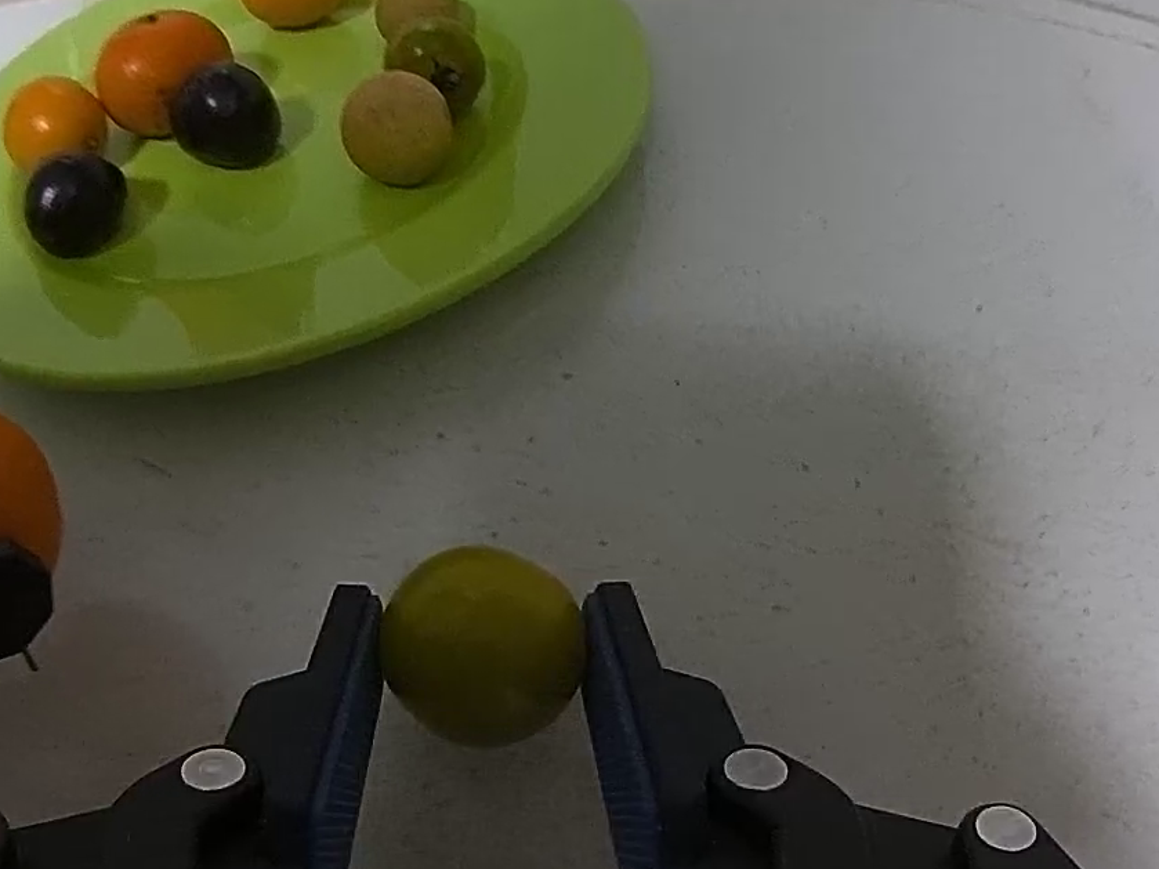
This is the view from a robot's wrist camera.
Which side, left or right, should the arm veer to avoid clipping the green plate near x=227, y=274?
Answer: right
Which would a tape measure from the camera show a smaller reading for, the yellow-green round fruit near x=480, y=641 or the green fruit near x=434, y=50?
Answer: the yellow-green round fruit
To get the green plate near x=227, y=274 more centred, should the arm rotate the camera a bit right?
Answer: no
